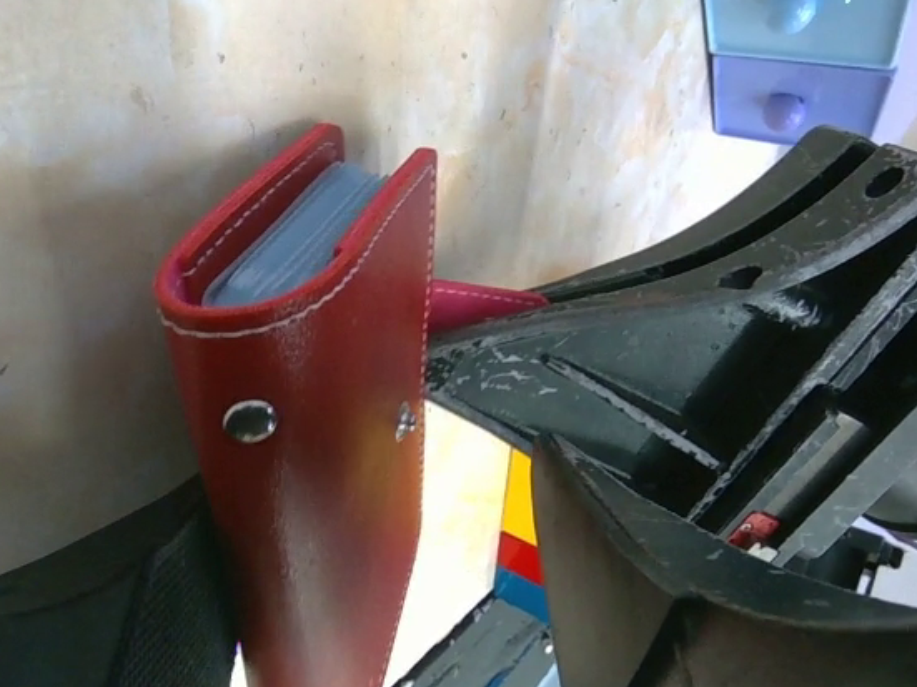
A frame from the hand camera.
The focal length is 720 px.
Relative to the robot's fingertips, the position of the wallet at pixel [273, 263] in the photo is higher.
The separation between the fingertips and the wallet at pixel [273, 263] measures 6 cm.
